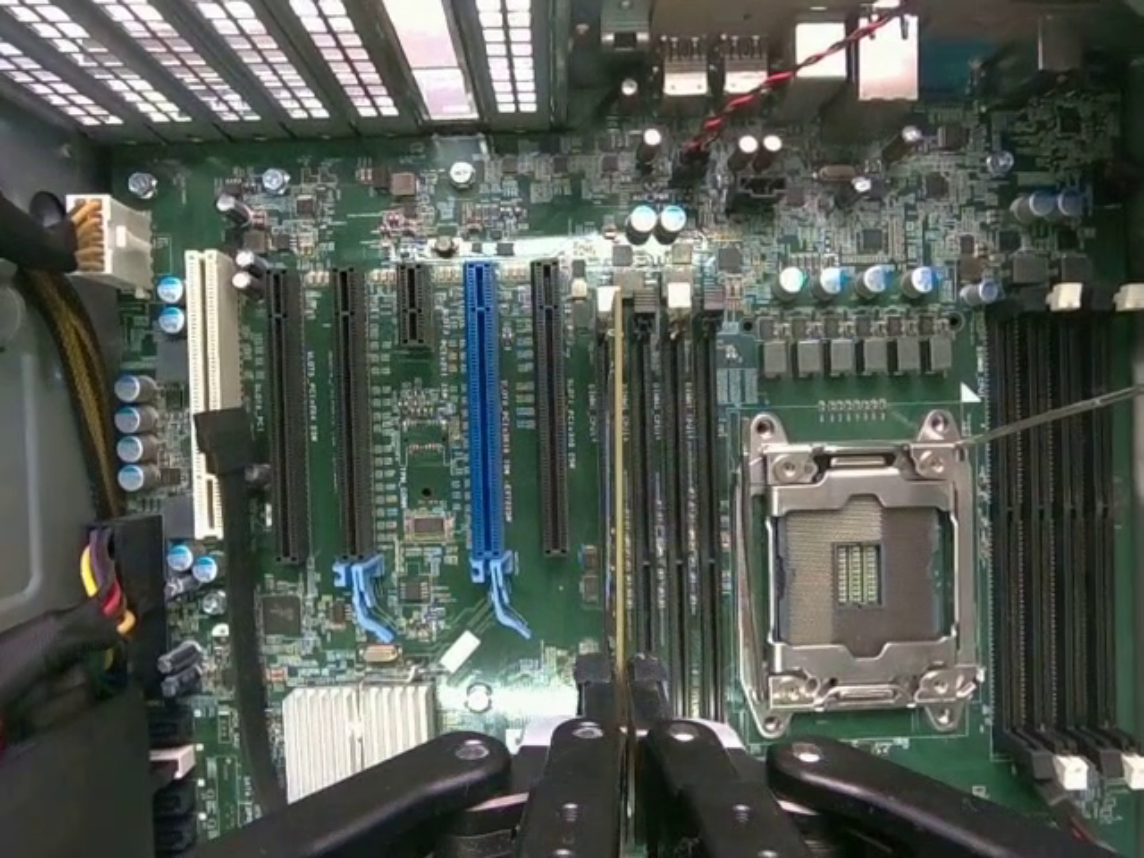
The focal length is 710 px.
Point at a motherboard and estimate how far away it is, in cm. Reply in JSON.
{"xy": [594, 392], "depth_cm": 22.5}
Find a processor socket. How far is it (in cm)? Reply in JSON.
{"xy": [855, 599], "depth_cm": 22.5}
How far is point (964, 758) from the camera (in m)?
0.228
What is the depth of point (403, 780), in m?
0.092
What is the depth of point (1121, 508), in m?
0.228
